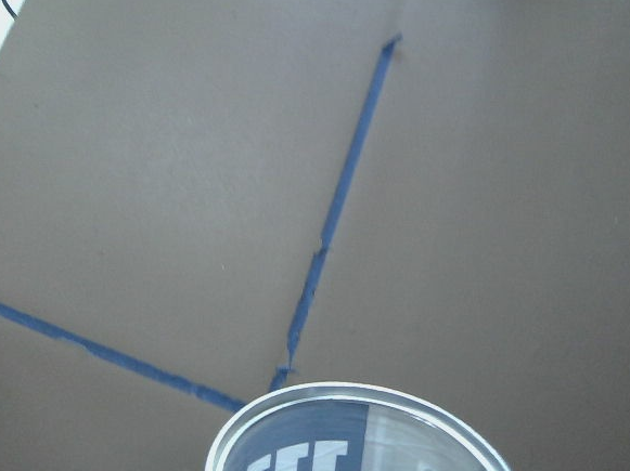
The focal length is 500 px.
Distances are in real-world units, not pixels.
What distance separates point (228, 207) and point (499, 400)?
0.25 meters

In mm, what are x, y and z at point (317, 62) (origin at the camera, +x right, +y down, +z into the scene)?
(2, -151, 440)

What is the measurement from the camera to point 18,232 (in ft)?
1.52

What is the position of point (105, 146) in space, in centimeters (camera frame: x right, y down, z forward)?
(-19.3, -8.2, 46.7)

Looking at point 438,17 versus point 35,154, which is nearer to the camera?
point 438,17

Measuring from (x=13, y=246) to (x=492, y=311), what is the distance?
41.5cm

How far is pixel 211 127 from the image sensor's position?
1.466ft

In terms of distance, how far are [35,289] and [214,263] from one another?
0.17m

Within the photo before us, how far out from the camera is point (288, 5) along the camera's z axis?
0.46 m

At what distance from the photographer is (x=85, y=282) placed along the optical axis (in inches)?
17.04

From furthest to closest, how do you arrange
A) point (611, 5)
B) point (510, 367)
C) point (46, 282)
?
point (46, 282)
point (611, 5)
point (510, 367)

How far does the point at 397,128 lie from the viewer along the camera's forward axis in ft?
1.33

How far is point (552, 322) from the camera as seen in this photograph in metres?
0.34

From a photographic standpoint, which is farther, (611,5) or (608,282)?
(611,5)

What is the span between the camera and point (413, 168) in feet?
1.29

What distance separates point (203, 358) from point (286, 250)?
10.6 centimetres

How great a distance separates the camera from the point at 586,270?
1.132 feet

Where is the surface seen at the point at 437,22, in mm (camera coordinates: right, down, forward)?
(103, -179, 423)

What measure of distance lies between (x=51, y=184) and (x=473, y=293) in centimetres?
38.4

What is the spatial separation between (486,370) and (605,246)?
0.391 feet

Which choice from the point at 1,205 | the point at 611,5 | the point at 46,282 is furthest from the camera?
the point at 1,205

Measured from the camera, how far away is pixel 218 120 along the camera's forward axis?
44.8cm

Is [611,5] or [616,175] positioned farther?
[611,5]
